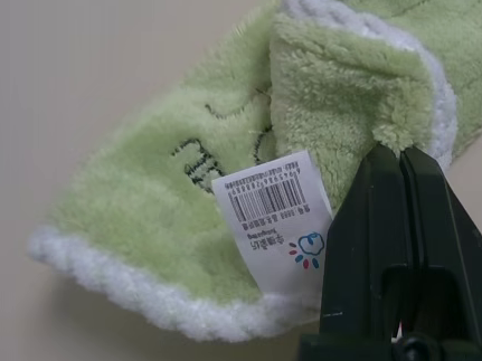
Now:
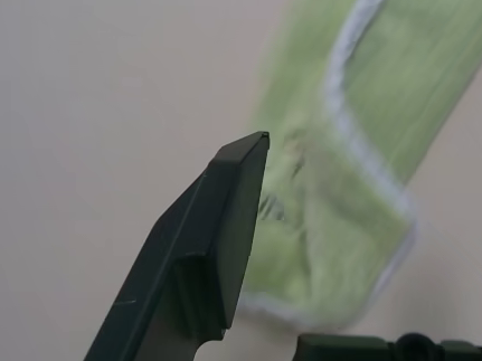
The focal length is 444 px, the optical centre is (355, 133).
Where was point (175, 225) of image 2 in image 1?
on the gripper
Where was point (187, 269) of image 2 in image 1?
on the gripper
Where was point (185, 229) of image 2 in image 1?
on the gripper
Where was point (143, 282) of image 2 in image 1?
on the gripper
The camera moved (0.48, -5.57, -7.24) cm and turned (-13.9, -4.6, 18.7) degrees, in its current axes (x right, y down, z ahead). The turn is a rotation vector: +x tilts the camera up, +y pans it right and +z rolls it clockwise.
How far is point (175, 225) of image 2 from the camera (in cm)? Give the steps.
In image 1: it moves with the camera, so can't triangulate
Depth ≈ 8.2 cm
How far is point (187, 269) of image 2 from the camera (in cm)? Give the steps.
In image 1: it moves with the camera, so can't triangulate
Depth ≈ 7.7 cm
